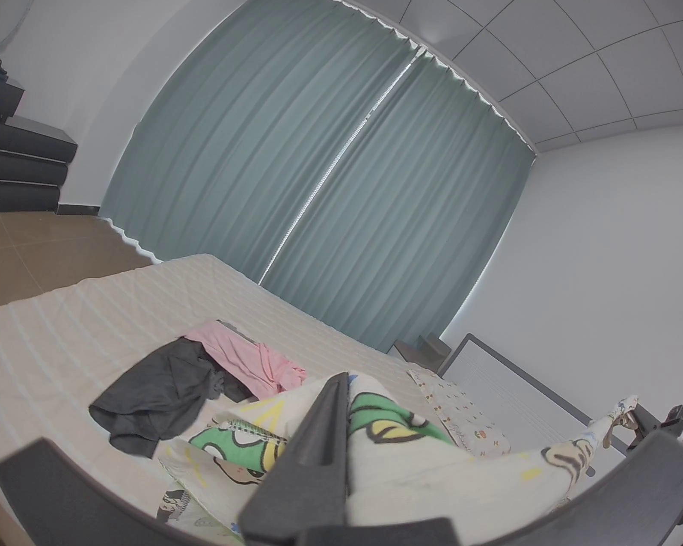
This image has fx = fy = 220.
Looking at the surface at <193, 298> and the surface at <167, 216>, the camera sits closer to the surface at <193, 298>.
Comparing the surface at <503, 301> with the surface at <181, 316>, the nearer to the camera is the surface at <181, 316>.
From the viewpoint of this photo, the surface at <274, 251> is five feet away.
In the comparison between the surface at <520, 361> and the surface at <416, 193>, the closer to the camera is the surface at <520, 361>.
